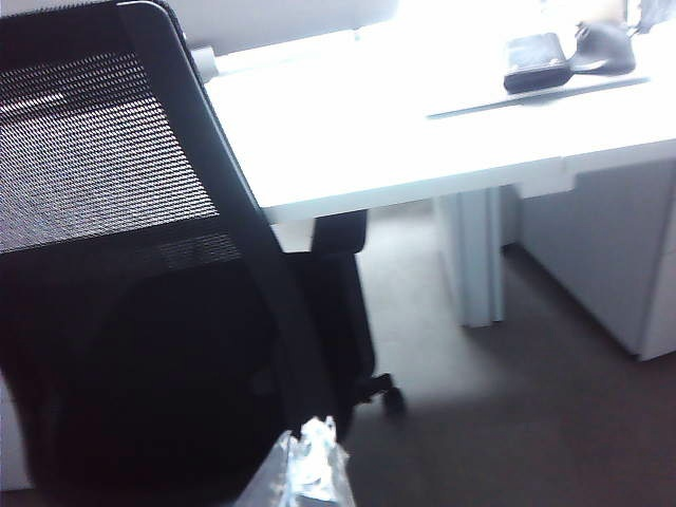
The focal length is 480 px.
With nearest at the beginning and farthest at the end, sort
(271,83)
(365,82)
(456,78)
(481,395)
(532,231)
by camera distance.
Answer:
(456,78)
(365,82)
(271,83)
(481,395)
(532,231)

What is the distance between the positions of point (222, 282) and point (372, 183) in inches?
8.27

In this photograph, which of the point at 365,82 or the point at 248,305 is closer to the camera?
the point at 248,305

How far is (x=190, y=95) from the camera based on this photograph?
0.391m

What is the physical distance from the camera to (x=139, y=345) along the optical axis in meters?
0.616

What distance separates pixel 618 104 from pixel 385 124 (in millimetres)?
289

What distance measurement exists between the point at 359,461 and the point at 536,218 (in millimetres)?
873

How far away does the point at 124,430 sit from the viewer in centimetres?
66.8

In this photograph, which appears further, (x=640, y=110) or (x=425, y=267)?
(x=425, y=267)

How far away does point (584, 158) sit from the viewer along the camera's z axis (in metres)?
0.518

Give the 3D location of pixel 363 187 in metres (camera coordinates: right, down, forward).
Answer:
(0.022, -0.072, 0.533)

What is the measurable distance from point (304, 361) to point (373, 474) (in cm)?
60.7

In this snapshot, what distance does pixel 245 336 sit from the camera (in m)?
0.609

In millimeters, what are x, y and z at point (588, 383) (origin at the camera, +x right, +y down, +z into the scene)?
(598, 323, 1180)

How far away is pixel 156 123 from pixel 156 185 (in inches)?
2.82

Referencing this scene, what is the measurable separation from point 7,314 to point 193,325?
227 millimetres

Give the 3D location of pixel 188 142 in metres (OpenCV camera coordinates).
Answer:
(-0.136, -0.096, 0.420)

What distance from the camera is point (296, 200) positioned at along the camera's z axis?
53.9 cm

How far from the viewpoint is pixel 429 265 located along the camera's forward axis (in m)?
1.662

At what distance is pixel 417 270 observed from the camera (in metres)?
1.652

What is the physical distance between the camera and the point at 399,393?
3.890 ft

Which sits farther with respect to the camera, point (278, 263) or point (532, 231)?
point (532, 231)

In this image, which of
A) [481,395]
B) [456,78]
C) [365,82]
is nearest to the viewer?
[456,78]
